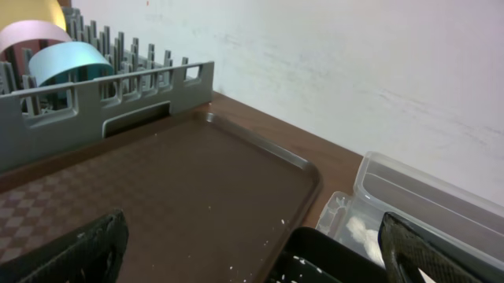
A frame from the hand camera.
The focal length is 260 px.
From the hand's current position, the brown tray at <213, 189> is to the left.
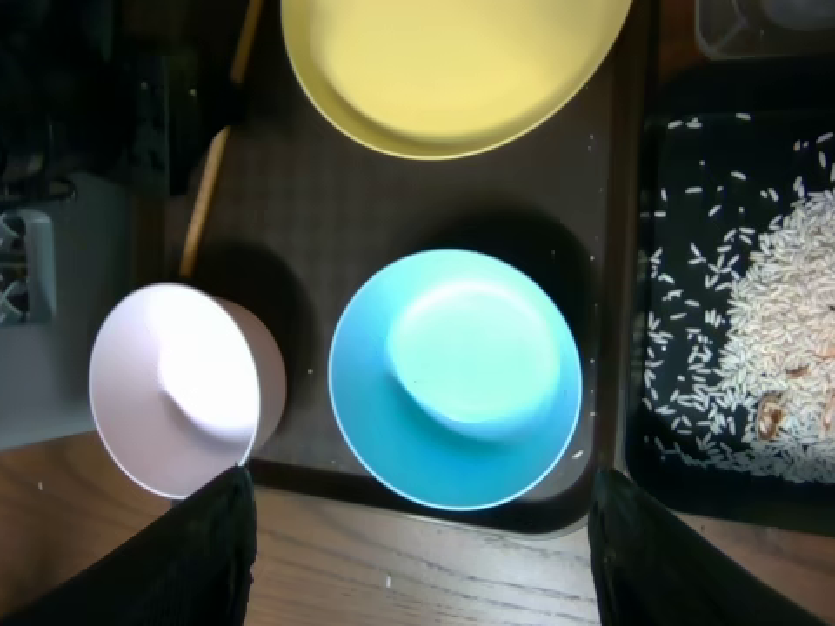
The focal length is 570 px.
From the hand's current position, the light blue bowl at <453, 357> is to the right.
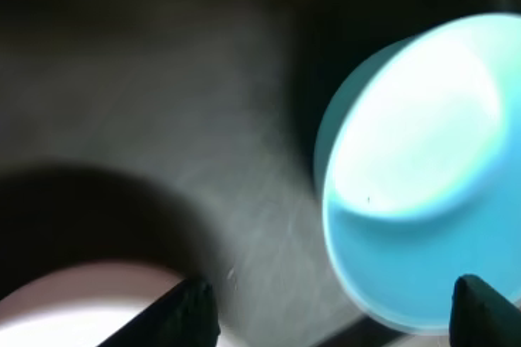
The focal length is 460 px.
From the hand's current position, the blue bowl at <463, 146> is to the right.
